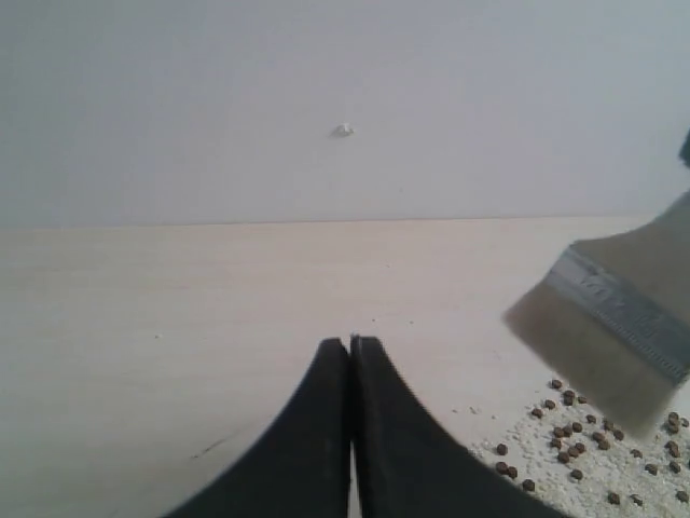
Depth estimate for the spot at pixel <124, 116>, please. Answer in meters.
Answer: ~0.60 m
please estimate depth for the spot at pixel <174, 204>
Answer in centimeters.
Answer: ~66 cm
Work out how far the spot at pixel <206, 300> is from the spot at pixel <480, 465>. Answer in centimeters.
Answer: ~49 cm
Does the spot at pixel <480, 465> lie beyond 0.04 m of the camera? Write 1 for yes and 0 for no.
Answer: 1
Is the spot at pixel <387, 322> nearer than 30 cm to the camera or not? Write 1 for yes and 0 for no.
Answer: 0
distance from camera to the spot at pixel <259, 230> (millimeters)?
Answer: ~676 mm
